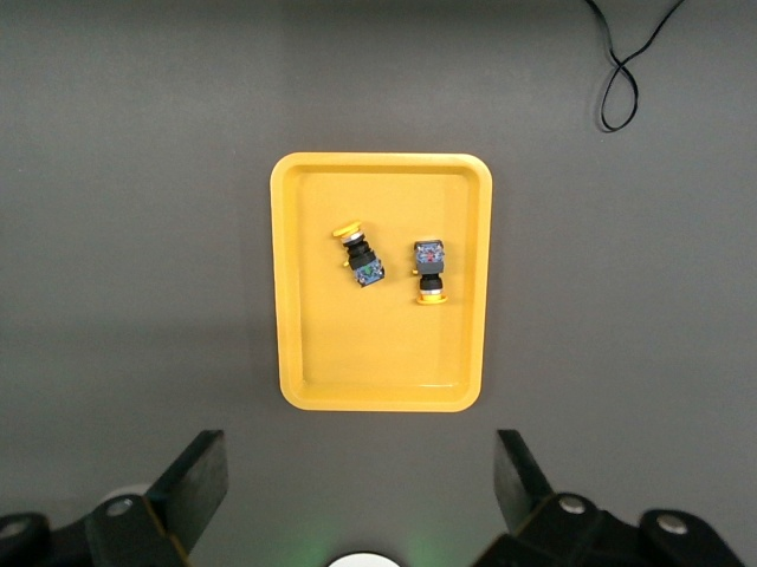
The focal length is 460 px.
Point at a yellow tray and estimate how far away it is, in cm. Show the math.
Pixel: (361, 349)
Edge pixels: (379, 410), (381, 154)
Size in pixels = sqrt((381 - 379)^2 + (410 - 154)^2) = 256 px
Actual size ≈ 33.4 cm
Distance = focal length * actual size / size in pixels = 460 * 33.4 / 256 = 60.0 cm
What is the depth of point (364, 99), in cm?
55.4
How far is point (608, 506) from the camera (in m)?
0.670
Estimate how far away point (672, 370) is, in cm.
62.1
